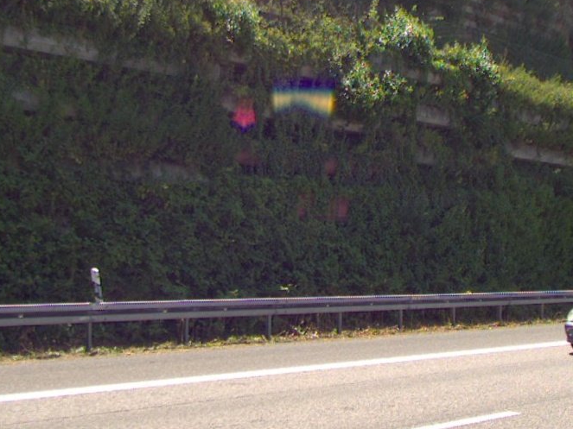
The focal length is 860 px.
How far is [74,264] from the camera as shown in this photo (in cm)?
1644

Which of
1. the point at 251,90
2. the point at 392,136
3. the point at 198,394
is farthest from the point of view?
the point at 392,136

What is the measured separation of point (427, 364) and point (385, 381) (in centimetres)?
195

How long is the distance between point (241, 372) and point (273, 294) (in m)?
7.64

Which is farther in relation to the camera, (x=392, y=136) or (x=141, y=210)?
(x=392, y=136)

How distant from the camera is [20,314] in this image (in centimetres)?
1278

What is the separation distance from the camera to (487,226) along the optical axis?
26.5 meters

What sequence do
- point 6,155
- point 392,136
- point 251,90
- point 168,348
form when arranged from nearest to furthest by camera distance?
point 168,348 < point 6,155 < point 251,90 < point 392,136

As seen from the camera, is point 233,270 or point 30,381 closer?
point 30,381

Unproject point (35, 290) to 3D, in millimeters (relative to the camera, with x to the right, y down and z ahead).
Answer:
(-4680, 1356, 15655)

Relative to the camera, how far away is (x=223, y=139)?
19.9 m

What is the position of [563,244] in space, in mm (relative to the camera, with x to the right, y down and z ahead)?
(9217, 986, 29079)

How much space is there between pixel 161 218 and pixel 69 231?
7.74ft

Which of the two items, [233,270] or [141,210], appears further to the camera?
[233,270]

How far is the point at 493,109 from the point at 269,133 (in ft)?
32.0

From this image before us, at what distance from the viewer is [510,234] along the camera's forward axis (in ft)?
87.0

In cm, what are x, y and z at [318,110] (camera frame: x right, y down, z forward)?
(82, -260, 2262)

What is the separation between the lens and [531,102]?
2986 centimetres

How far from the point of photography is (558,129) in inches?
1202

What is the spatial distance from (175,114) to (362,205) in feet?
20.4

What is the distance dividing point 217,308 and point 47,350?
3186mm

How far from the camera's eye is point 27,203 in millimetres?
16207

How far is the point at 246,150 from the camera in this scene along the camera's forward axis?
67.9 feet
